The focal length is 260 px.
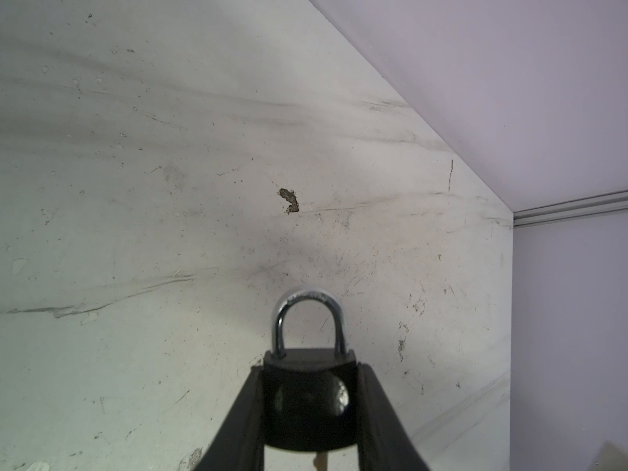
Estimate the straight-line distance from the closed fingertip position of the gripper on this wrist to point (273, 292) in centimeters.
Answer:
19.6

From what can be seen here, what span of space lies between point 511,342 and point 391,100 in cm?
57.0

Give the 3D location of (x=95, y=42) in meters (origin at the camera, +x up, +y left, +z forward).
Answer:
(0.156, 0.189, 0.226)

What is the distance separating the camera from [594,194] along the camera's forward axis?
574 millimetres

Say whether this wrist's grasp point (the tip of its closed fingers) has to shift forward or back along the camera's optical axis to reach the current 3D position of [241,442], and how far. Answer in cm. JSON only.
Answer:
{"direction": "back", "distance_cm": 3.1}

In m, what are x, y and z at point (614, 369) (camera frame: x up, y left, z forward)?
(-0.228, -0.547, 0.489)

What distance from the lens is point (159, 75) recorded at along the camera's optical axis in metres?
0.251

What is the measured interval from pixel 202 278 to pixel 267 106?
0.651 feet

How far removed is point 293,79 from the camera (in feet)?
1.116

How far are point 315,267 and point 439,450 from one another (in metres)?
0.332

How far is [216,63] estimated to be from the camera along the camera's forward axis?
0.932 feet

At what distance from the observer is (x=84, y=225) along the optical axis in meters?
0.207

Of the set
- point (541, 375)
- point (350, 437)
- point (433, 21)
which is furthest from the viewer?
point (541, 375)

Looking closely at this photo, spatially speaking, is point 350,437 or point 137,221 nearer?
point 350,437

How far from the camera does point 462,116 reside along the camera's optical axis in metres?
0.493

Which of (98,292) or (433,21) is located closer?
(98,292)

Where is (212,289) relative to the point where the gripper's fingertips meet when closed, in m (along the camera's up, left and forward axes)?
(0.002, 0.095, 0.158)

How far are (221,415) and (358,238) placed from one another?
0.797 ft

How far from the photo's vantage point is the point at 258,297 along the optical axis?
27.6cm

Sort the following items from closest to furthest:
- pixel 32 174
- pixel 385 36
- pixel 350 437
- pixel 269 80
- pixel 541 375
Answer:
pixel 350 437
pixel 32 174
pixel 269 80
pixel 385 36
pixel 541 375

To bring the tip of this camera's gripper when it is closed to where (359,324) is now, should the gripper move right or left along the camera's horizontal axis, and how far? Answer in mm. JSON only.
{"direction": "right", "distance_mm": 60}

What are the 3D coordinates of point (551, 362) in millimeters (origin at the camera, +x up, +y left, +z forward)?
(-245, -489, 553)

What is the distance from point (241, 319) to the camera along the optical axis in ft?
0.864

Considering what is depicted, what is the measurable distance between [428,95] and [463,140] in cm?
12.9

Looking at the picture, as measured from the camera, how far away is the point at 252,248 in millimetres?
280

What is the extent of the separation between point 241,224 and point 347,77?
0.274 m

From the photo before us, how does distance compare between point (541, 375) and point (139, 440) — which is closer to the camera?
point (139, 440)
